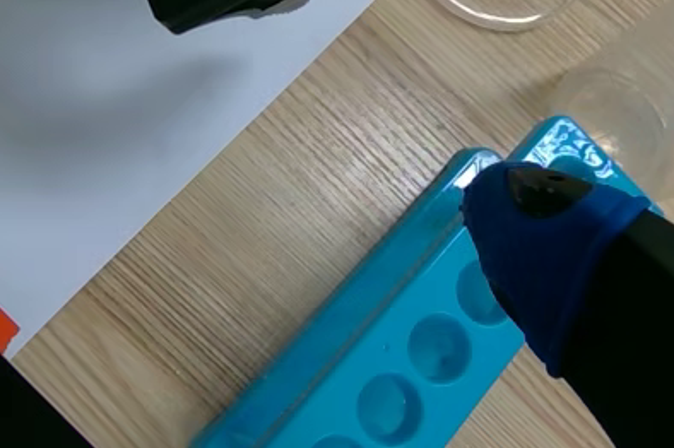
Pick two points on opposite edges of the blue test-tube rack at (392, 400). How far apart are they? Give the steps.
Actual size ≈ 6.1 cm
Edges: (327, 300), (460, 422)
Size in the image = √((460 - 327)² + (422 - 300)²) = 180 px
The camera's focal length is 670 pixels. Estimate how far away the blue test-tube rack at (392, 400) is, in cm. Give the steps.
Distance = focal length × actual size / size in the image = 670 × 6.1 / 180 = 22.7 cm
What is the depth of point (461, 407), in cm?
22.3
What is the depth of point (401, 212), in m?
0.273
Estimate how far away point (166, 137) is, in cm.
26.3
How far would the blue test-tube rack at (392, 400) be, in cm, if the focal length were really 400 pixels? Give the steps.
Distance = focal length × actual size / size in the image = 400 × 6.1 / 180 = 13.6 cm
